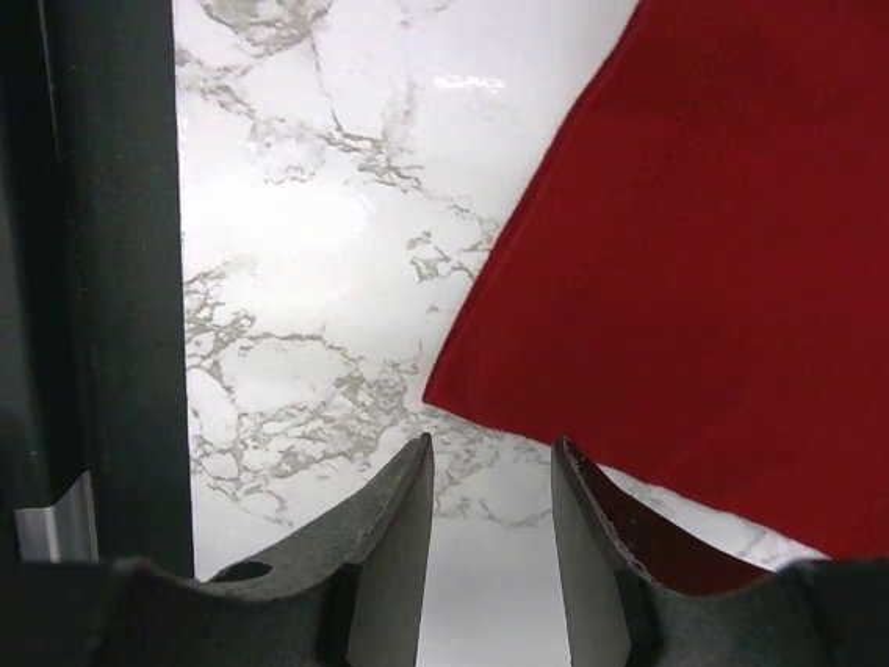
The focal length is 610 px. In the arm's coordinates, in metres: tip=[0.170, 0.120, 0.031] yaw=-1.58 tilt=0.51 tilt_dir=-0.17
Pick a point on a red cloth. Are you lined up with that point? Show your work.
Red cloth: pixel (739, 288)
Spot straight below the gripper: (483, 423)
Offset right in the picture: about 0.068 m
Offset up in the picture: about 0.038 m
Picture right, in the arm's axes = (cos(yaw), sin(yaw)) = (cos(-1.58), sin(-1.58)) = (-0.009, -1.000)
Picture up, in the arm's axes = (-sin(yaw), cos(yaw)) = (1.000, -0.009)
Move = offset right * picture right + offset up * picture up = 0.068 * (-0.009, -1.000) + 0.038 * (1.000, -0.009) = (0.037, -0.068) m
New position = tip + move = (0.170, 0.120) + (0.037, -0.068) = (0.207, 0.052) m
Length of the move = sqrt(0.037^2 + (-0.068)^2) = 0.077 m
Lined up (within 0.02 m)? 0.077 >= 0.02, so no
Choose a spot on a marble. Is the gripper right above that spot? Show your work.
Marble: pixel (363, 137)
Spot straight below the gripper: (483, 423)
Offset right in the picture: about -0.028 m
Offset up in the picture: about 0.075 m
Picture right, in the arm's axes = (cos(yaw), sin(yaw)) = (cos(-1.58), sin(-1.58)) = (-0.009, -1.000)
Picture up, in the arm's axes = (-sin(yaw), cos(yaw)) = (1.000, -0.009)
Move = offset right * picture right + offset up * picture up = -0.028 * (-0.009, -1.000) + 0.075 * (1.000, -0.009) = (0.075, 0.027) m
New position = tip + move = (0.170, 0.120) + (0.075, 0.027) = (0.245, 0.147) m
Length of the move = sqrt(0.075^2 + 0.027^2) = 0.080 m
Lined up (within 0.02 m)? 0.080 >= 0.02, so no
